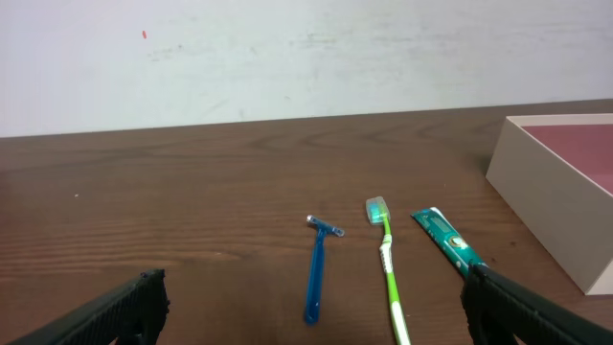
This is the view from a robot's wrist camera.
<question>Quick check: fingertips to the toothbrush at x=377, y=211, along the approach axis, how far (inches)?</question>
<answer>Approx. 9 in</answer>
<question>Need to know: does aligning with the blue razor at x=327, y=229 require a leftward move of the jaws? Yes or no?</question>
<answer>No</answer>
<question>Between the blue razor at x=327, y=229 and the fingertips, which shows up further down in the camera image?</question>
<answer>The fingertips</answer>
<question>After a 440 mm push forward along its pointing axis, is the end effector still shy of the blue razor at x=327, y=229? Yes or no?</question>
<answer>No</answer>
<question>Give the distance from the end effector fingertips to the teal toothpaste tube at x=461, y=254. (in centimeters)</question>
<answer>Approx. 25 cm</answer>
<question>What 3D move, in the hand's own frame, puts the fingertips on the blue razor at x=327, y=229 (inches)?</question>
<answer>Right: 1 in / down: 5 in / forward: 8 in</answer>
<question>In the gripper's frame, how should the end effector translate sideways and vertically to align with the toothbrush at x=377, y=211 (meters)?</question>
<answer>Right: 0.08 m / down: 0.12 m</answer>
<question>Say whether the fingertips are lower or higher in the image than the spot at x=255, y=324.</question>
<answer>Higher</answer>
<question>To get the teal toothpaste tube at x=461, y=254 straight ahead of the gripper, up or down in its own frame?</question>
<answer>Down</answer>
